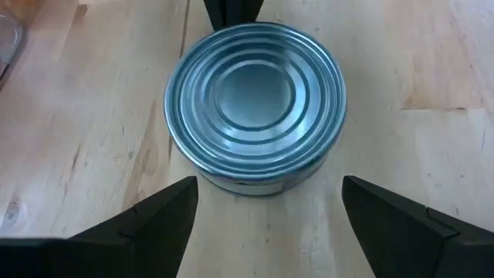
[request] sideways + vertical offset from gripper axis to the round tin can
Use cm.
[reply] Left: 0.7 centimeters; up: 3.7 centimeters
